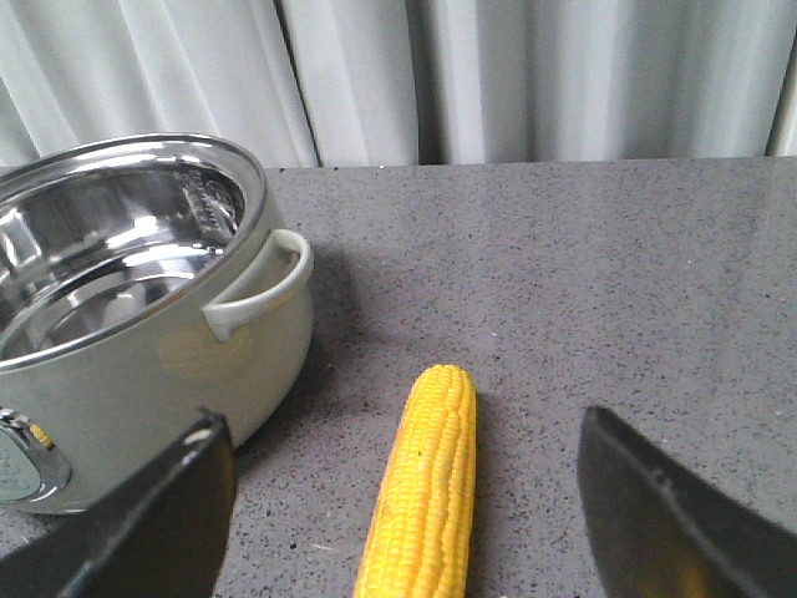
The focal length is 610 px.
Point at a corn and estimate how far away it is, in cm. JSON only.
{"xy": [419, 536], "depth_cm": 28.0}
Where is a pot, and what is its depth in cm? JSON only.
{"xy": [156, 305], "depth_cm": 29.3}
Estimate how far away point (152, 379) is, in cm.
30.7
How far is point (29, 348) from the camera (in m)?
0.432
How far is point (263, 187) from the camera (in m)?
0.365
